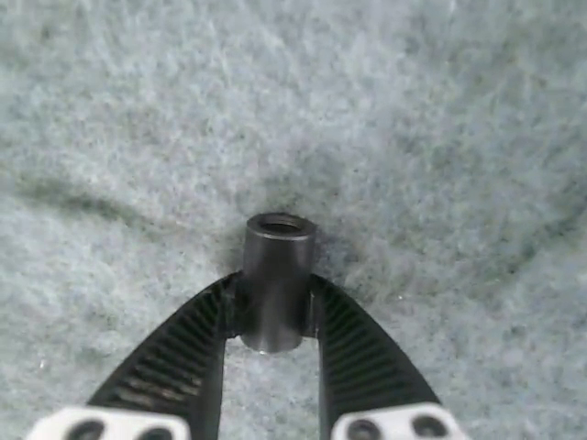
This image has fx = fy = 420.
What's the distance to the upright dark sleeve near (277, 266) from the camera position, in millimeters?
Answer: 107 millimeters
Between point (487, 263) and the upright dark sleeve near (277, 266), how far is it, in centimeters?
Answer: 6.5 centimeters
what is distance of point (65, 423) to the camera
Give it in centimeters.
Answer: 6.8 centimeters
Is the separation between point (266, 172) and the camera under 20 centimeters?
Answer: Yes
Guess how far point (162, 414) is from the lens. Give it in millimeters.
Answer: 75 millimeters
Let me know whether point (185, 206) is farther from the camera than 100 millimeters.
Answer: Yes
